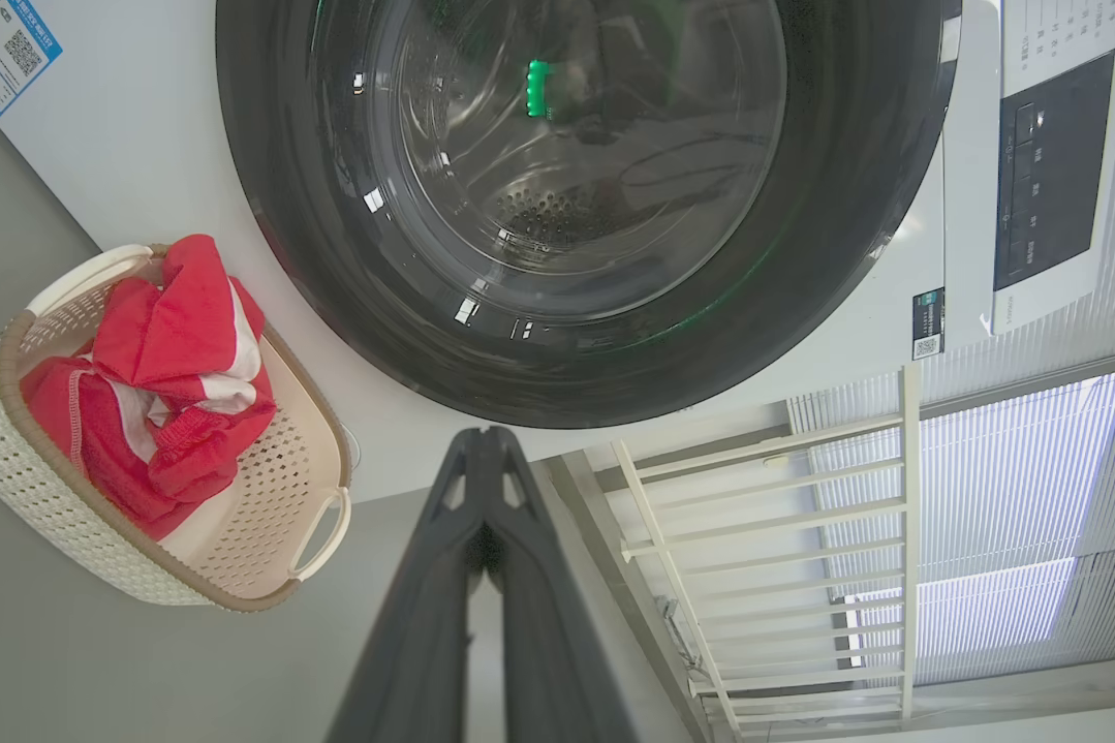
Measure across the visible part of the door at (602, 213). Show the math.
Physical size ≈ 48.5 cm
Edge pixels: (255, 213), (903, 213)
Size in the image = 903 - 255 = 648 px
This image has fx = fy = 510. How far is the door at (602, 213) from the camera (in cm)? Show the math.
Depth = focal length · physical size / size in the image = 510 · 48.5 / 648 = 38.2 cm
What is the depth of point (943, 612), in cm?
190.3
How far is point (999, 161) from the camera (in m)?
0.362
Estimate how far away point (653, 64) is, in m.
0.368
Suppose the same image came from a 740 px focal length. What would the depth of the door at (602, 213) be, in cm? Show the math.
Depth = focal length · physical size / size in the image = 740 · 48.5 / 648 = 55.4 cm
